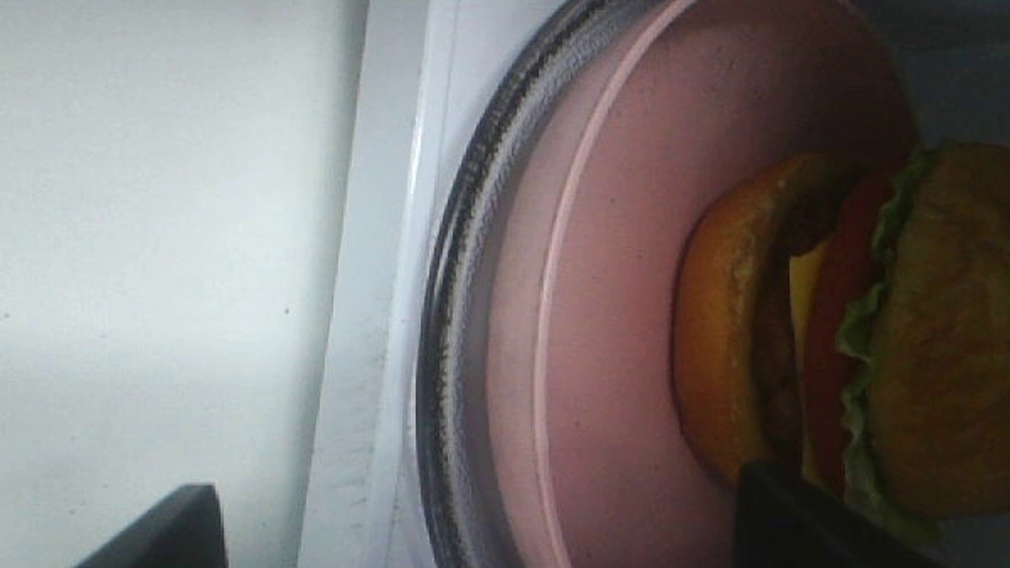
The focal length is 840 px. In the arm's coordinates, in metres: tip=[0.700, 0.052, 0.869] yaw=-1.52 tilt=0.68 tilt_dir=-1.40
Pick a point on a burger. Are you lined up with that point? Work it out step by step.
Burger: pixel (842, 344)
Spot straight below the gripper: (152, 323)
Offset right in the image ~ 0.111 m
Offset up in the image ~ 0.004 m
Image right, in the arm's axes = (cos(yaw), sin(yaw)) = (cos(-1.52), sin(-1.52)) = (0.051, -0.999)
Image up, in the arm's axes = (-sin(yaw), cos(yaw)) = (0.999, 0.051)
Move = offset right * image right + offset up * image up = 0.111 * (0.051, -0.999) + 0.004 * (0.999, 0.051) = (0.010, -0.111) m
Goal = tip + move = (0.700, 0.052) + (0.010, -0.111) = (0.710, -0.059) m
Length of the move = sqrt(0.010**2 + (-0.111)**2) = 0.111 m
Lined up (within 0.02 m)? 0.111 >= 0.02, so no
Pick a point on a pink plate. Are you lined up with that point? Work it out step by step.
Pink plate: pixel (606, 361)
Spot straight below the gripper: (152, 323)
Offset right in the image ~ 0.095 m
Offset up in the image ~ -0.012 m
Image right, in the arm's axes = (cos(yaw), sin(yaw)) = (cos(-1.52), sin(-1.52)) = (0.051, -0.999)
Image up, in the arm's axes = (-sin(yaw), cos(yaw)) = (0.999, 0.051)
Move = offset right * image right + offset up * image up = 0.095 * (0.051, -0.999) + (-0.012) * (0.999, 0.051) = (-0.007, -0.096) m
Goal = tip + move = (0.700, 0.052) + (-0.007, -0.096) = (0.693, -0.044) m
Length of the move = sqrt((-0.007)**2 + (-0.096)**2) = 0.096 m
Lined up (within 0.02 m)? 0.096 >= 0.02, so no
